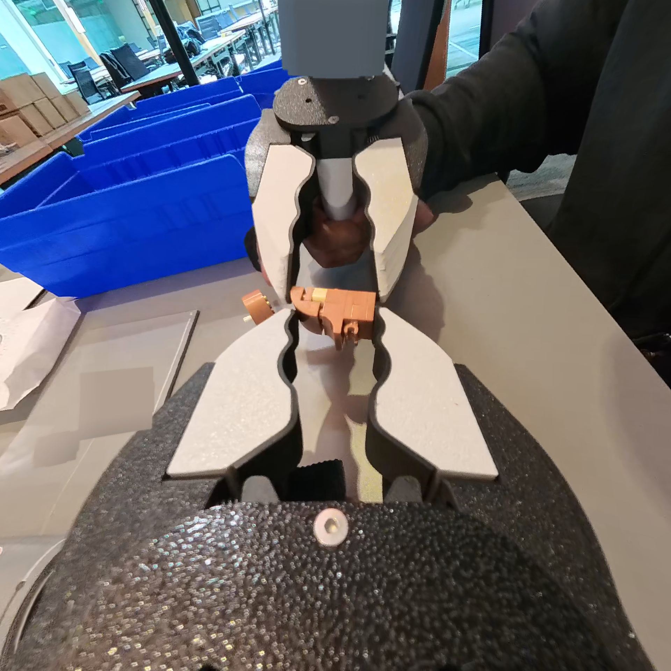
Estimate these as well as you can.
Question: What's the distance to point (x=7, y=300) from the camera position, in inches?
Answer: 14.4

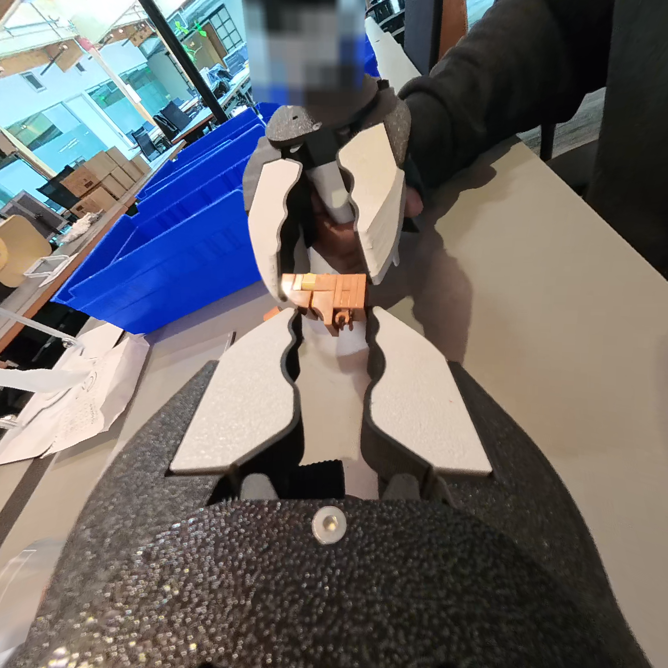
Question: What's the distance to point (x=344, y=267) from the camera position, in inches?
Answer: 8.9

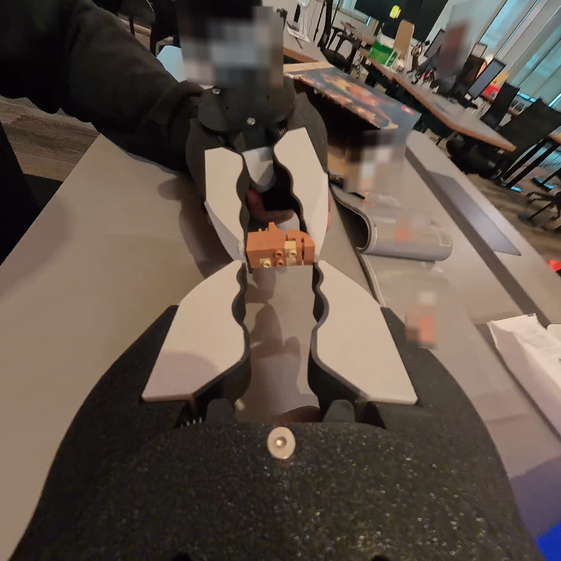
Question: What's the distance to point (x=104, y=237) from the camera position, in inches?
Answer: 8.1

